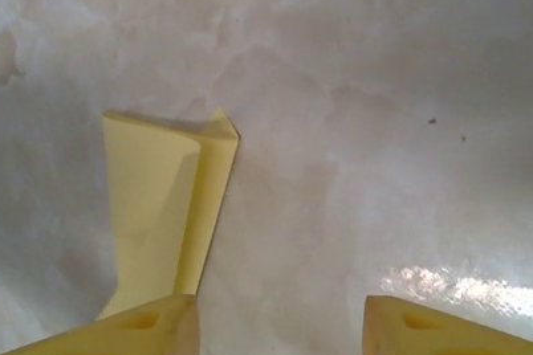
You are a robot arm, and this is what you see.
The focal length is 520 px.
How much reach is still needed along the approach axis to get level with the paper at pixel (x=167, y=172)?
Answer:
Around 100 millimeters.
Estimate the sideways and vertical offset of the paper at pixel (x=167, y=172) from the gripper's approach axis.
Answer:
42 millimeters to the left / 29 millimeters down.
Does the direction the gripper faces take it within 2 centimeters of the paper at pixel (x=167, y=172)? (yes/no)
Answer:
No.
